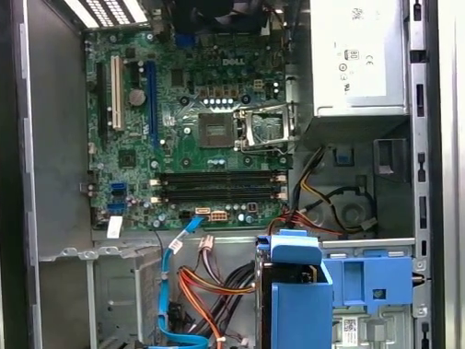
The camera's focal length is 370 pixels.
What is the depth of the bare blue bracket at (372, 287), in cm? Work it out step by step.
Actual span ≈ 4.6 cm
Edge pixels: (371, 256), (374, 312)
Span in the image = √((374 − 371)² + (312 − 256)²) = 56 px
Depth = focal length × actual span / span in the image = 370 × 4.6 / 56 = 30.4 cm
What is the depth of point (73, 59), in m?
0.412
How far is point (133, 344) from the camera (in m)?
0.423
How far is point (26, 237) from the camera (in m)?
0.293
